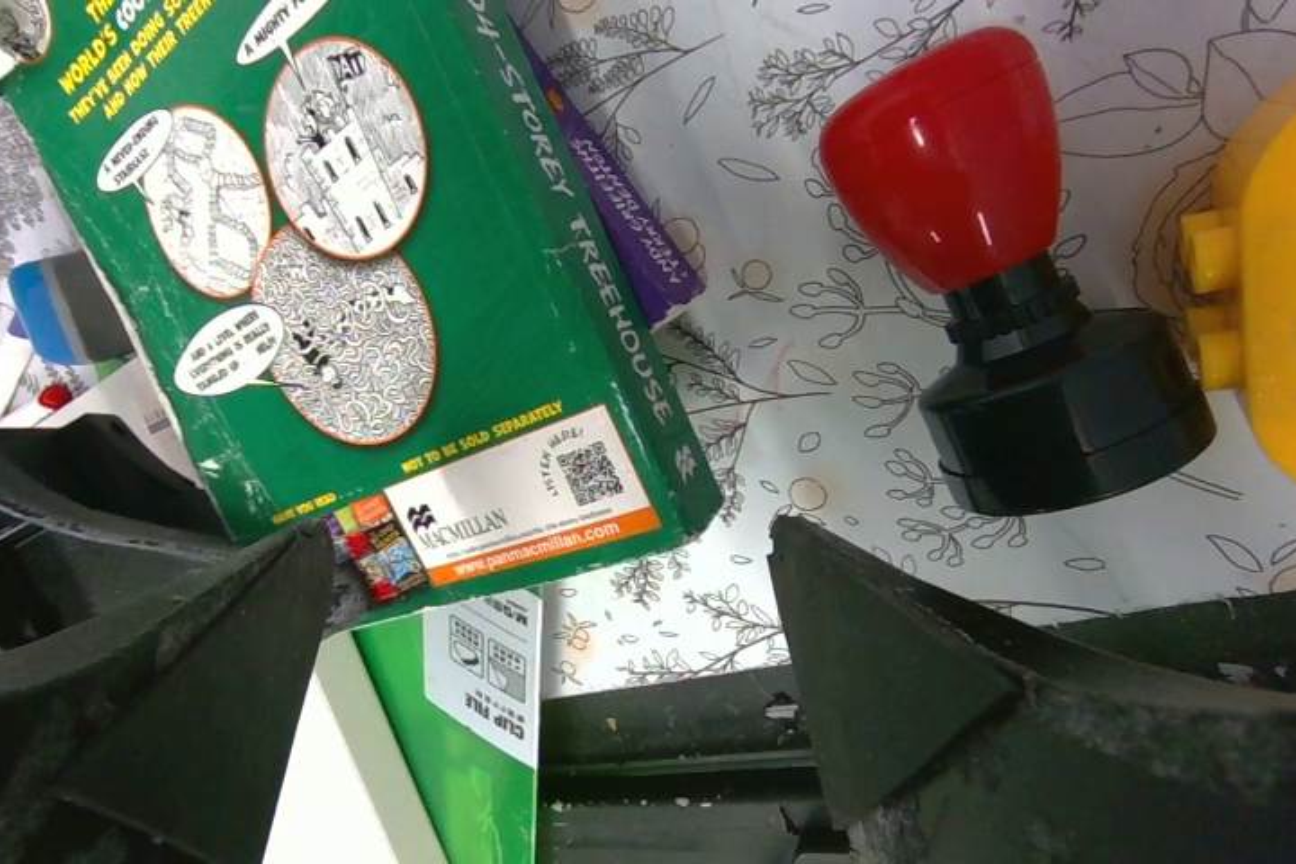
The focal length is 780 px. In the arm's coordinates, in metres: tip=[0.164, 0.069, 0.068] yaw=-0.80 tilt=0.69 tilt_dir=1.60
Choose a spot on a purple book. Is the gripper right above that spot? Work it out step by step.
Purple book: pixel (666, 283)
Where the gripper would land: (599, 494)
Gap right in the image ≈ 0.001 m
Gap up in the image ≈ 0.040 m
Image right, in the arm's axes = (cos(yaw), sin(yaw)) = (cos(-0.80), sin(-0.80)) = (0.697, -0.717)
Image up, in the arm's axes = (-sin(yaw), cos(yaw)) = (0.717, 0.697)
Move = gap right × image right + gap up × image up = 0.001 × (0.697, -0.717) + 0.040 × (0.717, 0.697) = (0.029, 0.027) m
Target = tip + move = (0.164, 0.069) + (0.029, 0.027) = (0.193, 0.096) m
Distance to move = √(0.029² + 0.027²) = 0.040 m
Lined up (within 0.02 m)? 0.040 ≥ 0.02, so no
